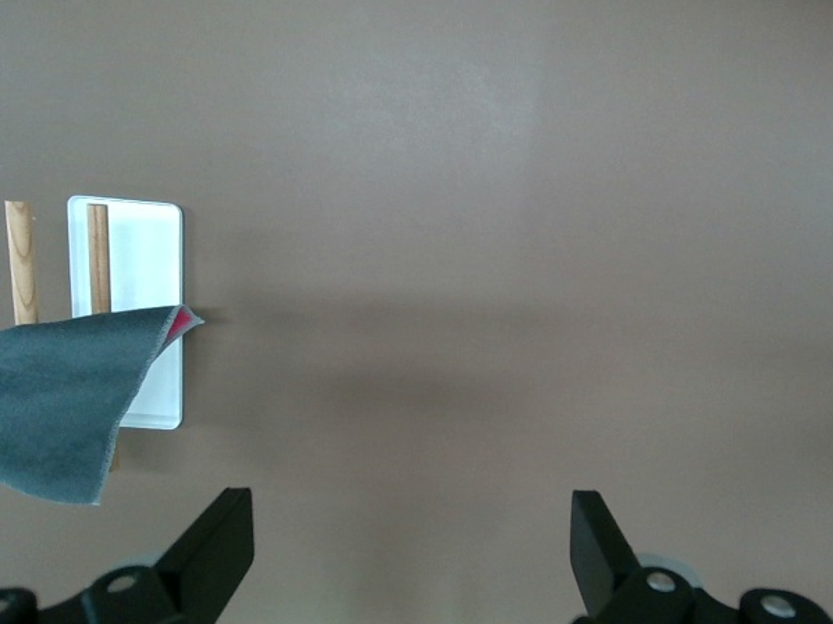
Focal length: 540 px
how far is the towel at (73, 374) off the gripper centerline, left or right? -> 11.6 in left, approximately.
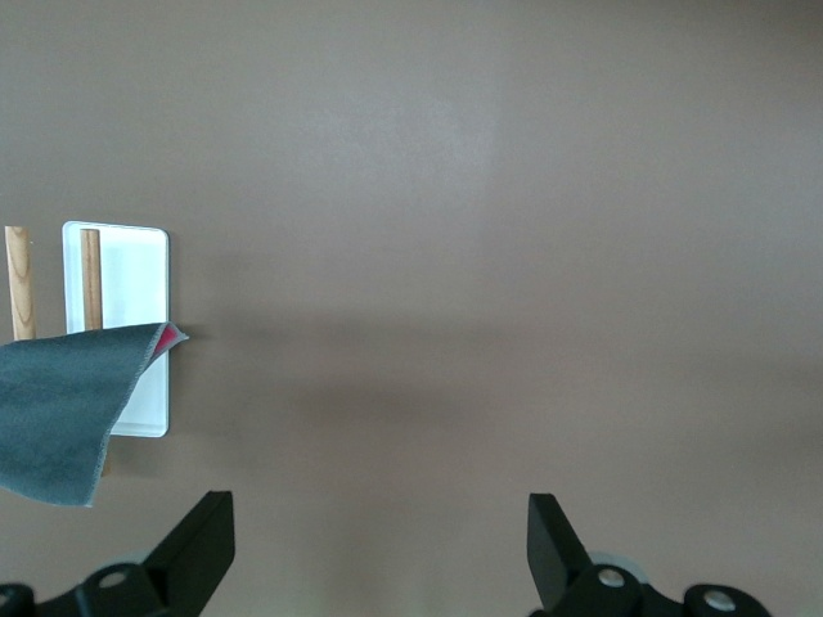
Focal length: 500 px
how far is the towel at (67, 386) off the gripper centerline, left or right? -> 11.6 in left, approximately.
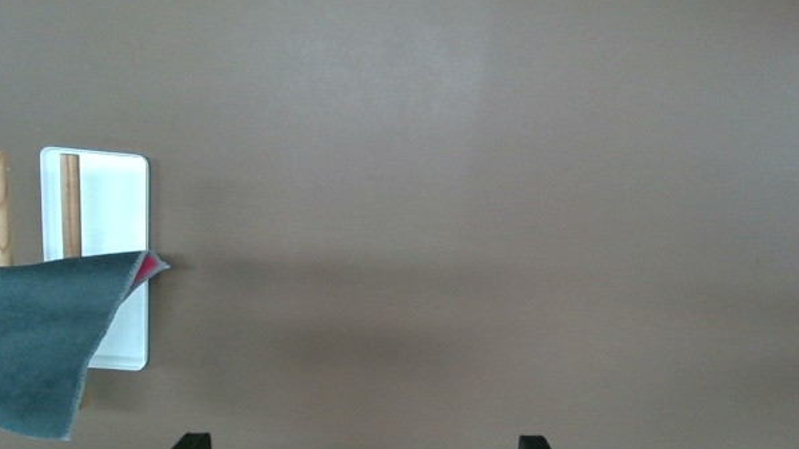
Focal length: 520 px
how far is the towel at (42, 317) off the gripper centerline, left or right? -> 11.6 in left, approximately.
